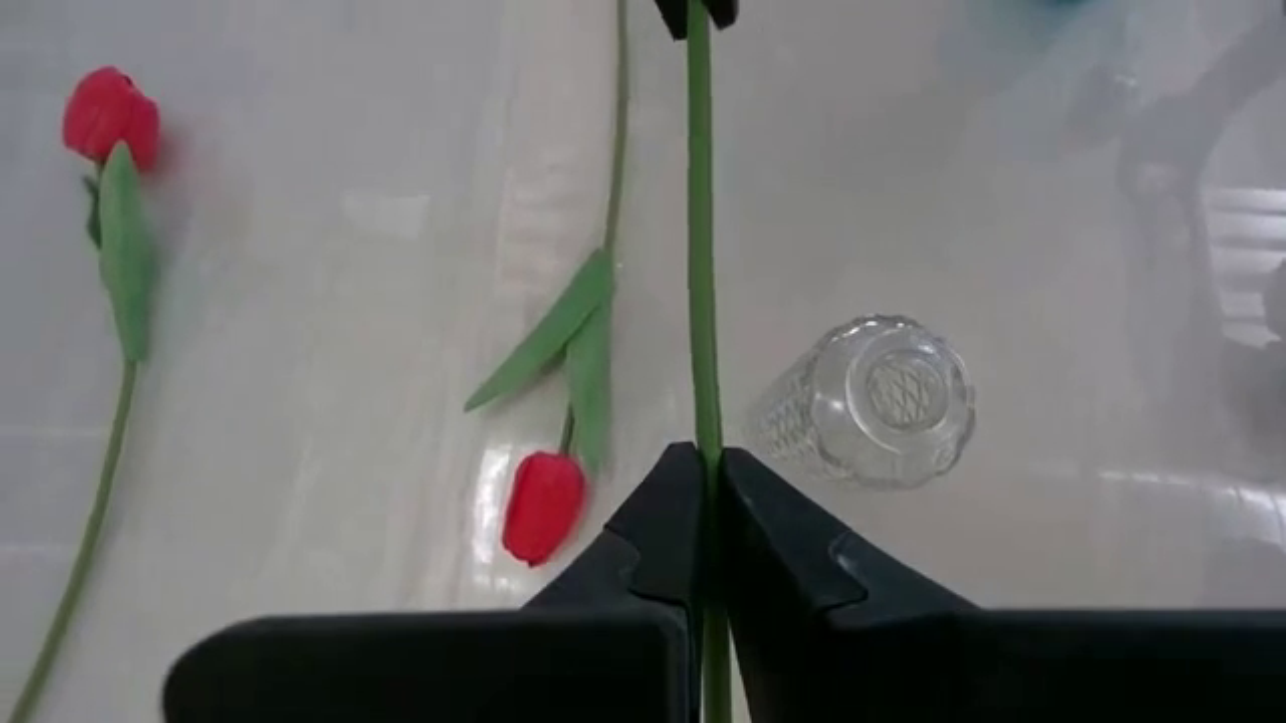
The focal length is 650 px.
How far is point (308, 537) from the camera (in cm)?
29.6
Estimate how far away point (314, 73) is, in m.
0.344
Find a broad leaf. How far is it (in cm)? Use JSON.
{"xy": [587, 292], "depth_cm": 31.1}
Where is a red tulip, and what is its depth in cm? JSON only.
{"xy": [547, 499], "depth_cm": 27.4}
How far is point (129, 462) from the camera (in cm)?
30.0
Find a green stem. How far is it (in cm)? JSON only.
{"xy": [83, 565], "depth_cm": 29.0}
